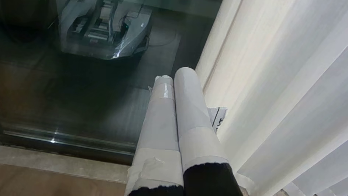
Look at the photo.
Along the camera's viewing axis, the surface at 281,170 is 34.6 inches out.
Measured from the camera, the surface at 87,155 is 39.2 inches away.
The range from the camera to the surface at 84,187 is 36.3 inches.
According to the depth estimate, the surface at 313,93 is 26.5 inches from the camera.
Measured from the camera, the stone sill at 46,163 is 37.4 inches away.
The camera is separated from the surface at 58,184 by 35.7 inches.
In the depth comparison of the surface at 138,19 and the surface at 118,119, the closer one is the surface at 138,19.
